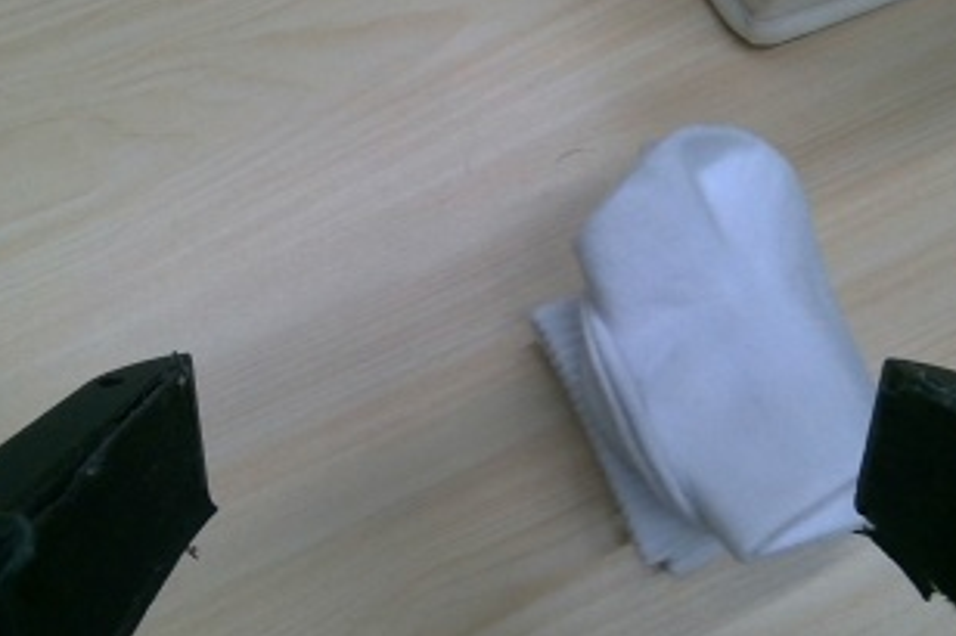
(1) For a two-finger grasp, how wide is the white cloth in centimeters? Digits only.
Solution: 6.7
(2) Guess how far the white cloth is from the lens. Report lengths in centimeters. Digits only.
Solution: 15.4
